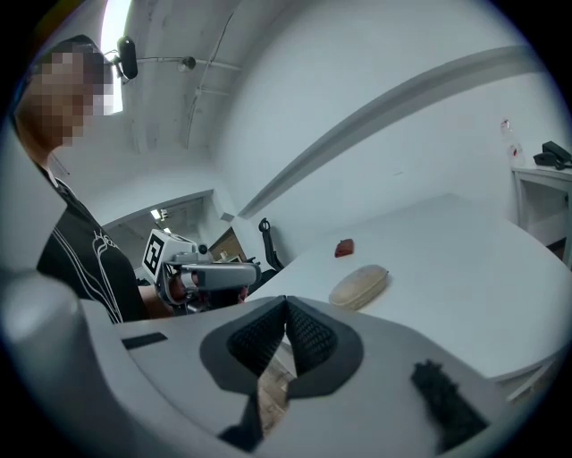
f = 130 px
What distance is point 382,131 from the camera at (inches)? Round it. 27 inches
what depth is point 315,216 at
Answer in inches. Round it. 53 inches
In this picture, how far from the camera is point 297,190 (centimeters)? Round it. 138 centimeters
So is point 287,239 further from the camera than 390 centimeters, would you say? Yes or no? no
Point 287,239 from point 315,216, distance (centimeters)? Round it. 56 centimeters
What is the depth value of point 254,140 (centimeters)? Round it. 137 centimeters
